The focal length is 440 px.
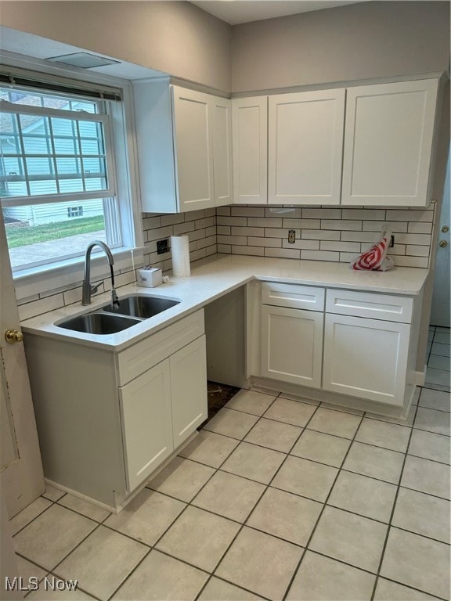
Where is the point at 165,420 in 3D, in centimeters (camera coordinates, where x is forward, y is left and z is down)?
(231, 31, 63)

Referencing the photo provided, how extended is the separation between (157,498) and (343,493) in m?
0.94

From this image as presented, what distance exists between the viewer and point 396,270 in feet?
9.96

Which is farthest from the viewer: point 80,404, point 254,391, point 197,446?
point 254,391

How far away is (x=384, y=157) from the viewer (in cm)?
275

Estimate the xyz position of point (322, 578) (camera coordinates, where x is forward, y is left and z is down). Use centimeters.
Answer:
(179, -39, 112)

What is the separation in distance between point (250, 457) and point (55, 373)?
3.85ft

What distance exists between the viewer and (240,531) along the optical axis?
6.64 feet

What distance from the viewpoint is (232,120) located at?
10.4ft

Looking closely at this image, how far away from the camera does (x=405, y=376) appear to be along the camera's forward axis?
8.98ft

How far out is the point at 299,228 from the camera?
134 inches

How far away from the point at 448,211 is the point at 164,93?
116 inches

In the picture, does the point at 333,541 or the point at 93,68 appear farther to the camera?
the point at 93,68

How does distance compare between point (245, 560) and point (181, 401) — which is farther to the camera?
point (181, 401)

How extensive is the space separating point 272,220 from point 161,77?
136 centimetres

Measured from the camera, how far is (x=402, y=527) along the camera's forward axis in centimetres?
203

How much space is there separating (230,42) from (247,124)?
0.56 m

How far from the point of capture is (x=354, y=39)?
2701 millimetres

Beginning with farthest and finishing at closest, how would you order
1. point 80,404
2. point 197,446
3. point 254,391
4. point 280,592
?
1. point 254,391
2. point 197,446
3. point 80,404
4. point 280,592

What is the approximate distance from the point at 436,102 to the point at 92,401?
8.20 ft

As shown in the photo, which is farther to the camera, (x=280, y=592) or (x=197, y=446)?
(x=197, y=446)

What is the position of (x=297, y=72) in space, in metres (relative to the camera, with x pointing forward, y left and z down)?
(2.89, -0.47, -1.49)

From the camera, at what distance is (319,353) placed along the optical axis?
297cm
